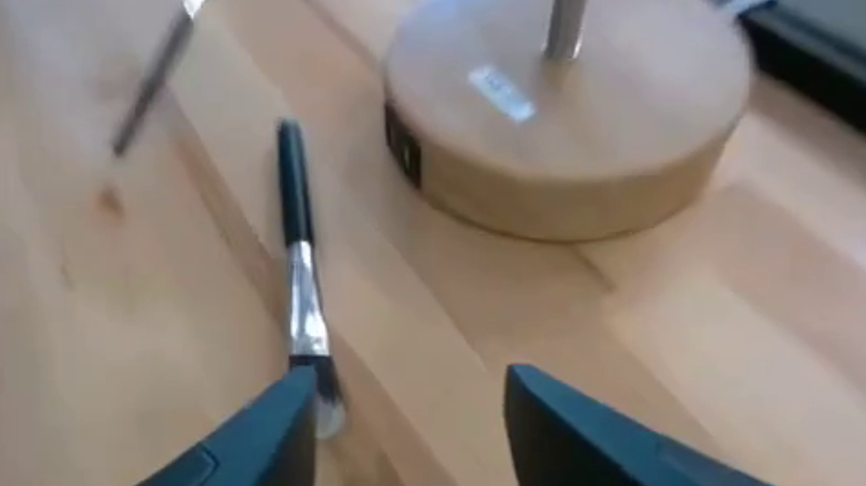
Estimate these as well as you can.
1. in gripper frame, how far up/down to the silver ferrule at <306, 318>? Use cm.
2.4 cm down
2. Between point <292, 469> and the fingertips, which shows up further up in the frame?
the fingertips
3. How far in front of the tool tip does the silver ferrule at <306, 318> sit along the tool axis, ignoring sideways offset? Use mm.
93 mm
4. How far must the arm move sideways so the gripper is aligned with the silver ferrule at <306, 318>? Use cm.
3.2 cm left
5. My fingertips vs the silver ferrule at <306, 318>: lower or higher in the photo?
lower
